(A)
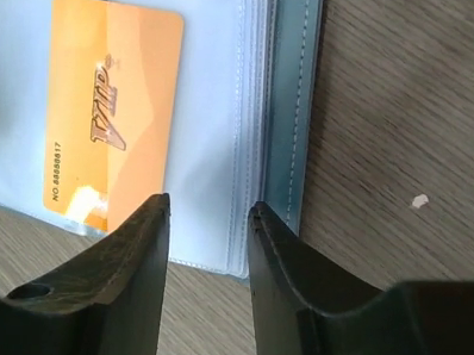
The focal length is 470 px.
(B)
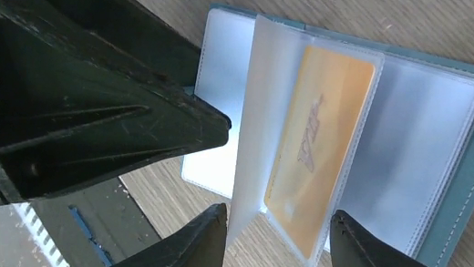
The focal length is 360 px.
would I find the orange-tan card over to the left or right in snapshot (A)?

left

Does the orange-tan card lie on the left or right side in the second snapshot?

right

